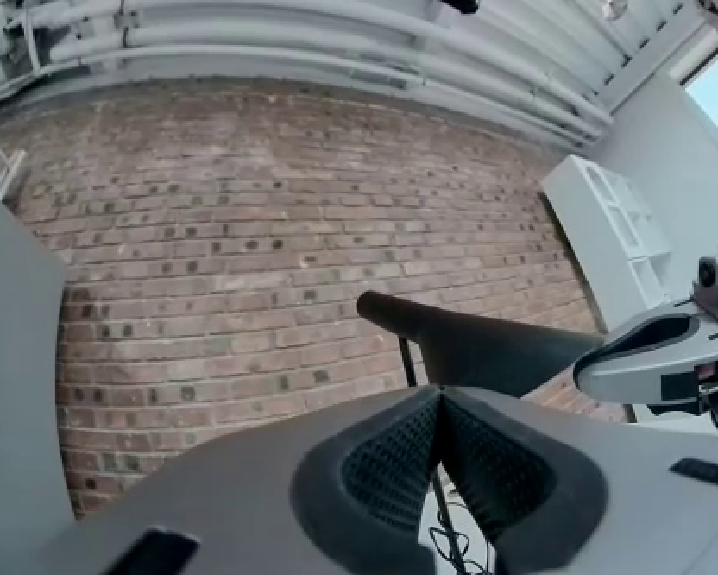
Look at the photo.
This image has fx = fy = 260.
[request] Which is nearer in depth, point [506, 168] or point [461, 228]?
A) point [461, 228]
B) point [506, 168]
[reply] A) point [461, 228]
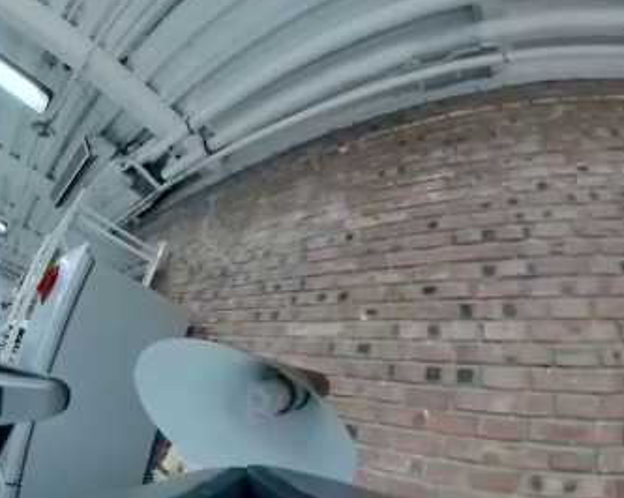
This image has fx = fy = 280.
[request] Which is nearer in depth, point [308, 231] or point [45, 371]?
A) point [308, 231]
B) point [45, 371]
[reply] B) point [45, 371]
